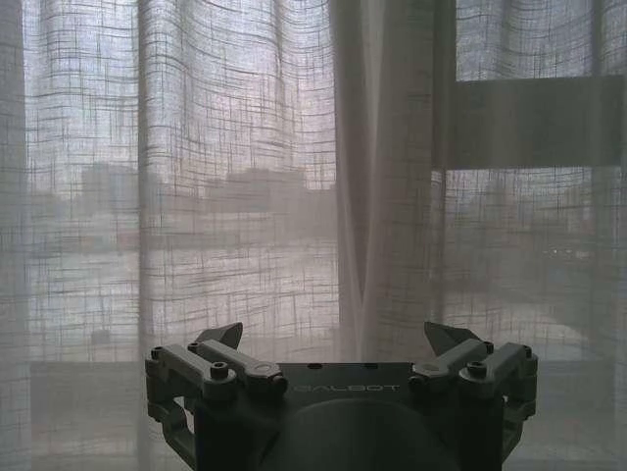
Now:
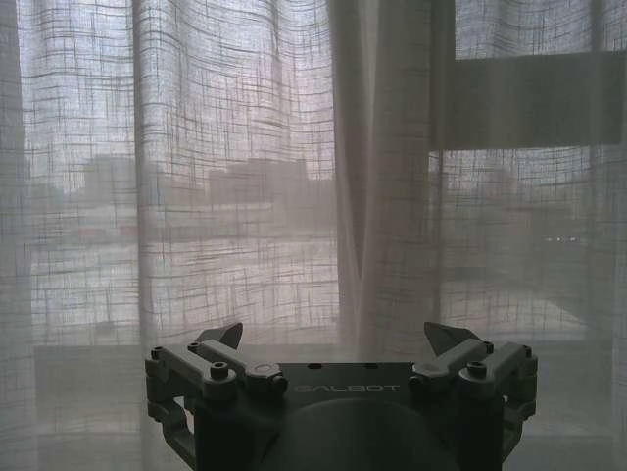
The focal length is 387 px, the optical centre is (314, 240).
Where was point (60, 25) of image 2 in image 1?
[66, 45]
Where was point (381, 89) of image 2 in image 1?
[383, 112]
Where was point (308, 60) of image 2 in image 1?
[311, 81]
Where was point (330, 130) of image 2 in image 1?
[332, 151]
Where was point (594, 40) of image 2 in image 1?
[594, 68]
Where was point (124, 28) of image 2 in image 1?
[130, 50]
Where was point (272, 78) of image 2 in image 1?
[276, 99]
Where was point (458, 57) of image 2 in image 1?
[459, 80]
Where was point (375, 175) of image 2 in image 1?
[377, 196]
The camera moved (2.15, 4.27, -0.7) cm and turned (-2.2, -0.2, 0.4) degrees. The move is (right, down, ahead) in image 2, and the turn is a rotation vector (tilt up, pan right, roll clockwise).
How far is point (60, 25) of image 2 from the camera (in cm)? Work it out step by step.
Match in image 1: (66, 45)
Lens distortion: small
Without the rotation = (66, 45) rotated by (2.2, 0.2, -0.4) degrees = (61, 28)
Parallax in y = 28 - 25 = 3 px, too small to triangulate
Depth by eye: about 290.8 cm
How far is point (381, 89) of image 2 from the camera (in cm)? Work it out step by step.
Match in image 1: (383, 112)
Lens distortion: small
Without the rotation = (383, 112) rotated by (2.2, 0.2, -0.4) degrees = (384, 95)
Parallax in y = 95 - 89 = 6 px, too small to triangulate
Depth by eye: about 264.2 cm
